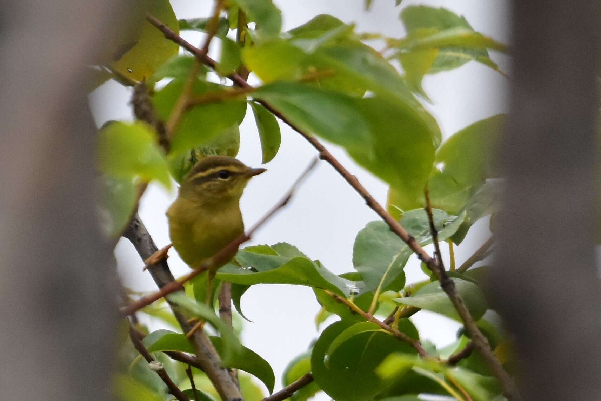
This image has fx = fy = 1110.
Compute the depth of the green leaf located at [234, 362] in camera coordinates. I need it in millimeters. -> 489 mm or so.
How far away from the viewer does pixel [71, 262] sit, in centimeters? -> About 31.2 cm.
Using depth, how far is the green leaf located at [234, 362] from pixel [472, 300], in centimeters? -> I'd say 10.8 cm.
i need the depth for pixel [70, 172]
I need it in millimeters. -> Roughly 313 mm from the viewpoint.
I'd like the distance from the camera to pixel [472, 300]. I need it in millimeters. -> Estimated at 470 mm.
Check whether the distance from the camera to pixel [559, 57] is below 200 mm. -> No.
